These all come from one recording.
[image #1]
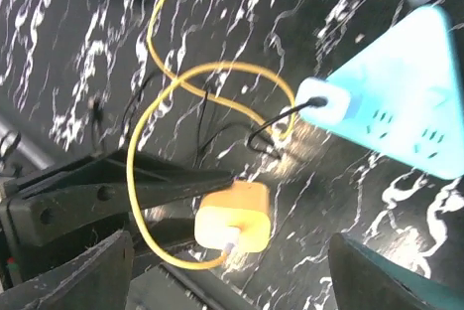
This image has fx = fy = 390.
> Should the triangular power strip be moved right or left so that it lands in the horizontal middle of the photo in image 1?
left
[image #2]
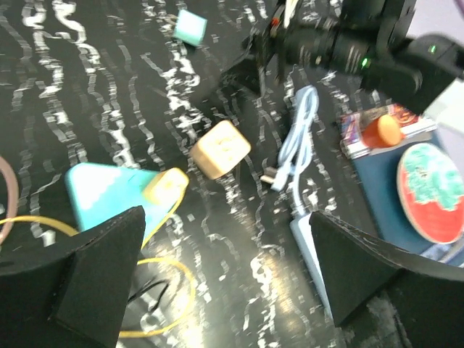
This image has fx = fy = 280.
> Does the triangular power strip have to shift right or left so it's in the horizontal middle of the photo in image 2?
right
